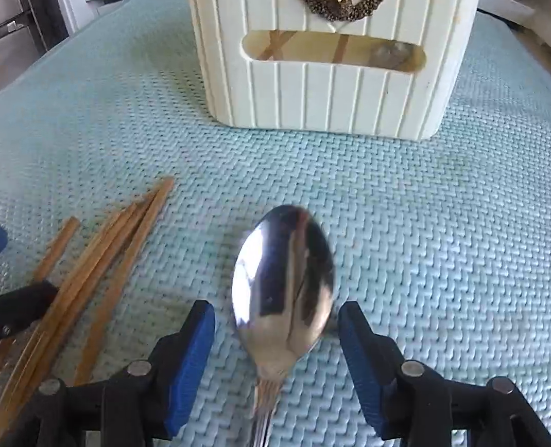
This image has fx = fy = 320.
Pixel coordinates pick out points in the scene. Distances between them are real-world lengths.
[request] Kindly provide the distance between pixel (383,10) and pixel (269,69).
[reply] Around 2.7 inches, point to point.
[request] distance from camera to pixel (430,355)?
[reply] Looks like 4.4 inches.
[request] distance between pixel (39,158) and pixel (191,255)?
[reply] It comes to 6.7 inches.
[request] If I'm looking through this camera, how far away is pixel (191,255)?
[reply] Estimated at 5.6 inches.
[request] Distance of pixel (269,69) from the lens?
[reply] Looks like 6.2 inches.
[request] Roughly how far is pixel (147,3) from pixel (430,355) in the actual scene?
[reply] Roughly 24.6 inches.
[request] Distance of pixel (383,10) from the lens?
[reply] Looks like 4.7 inches.
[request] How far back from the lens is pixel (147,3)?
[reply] About 17.0 inches from the camera.
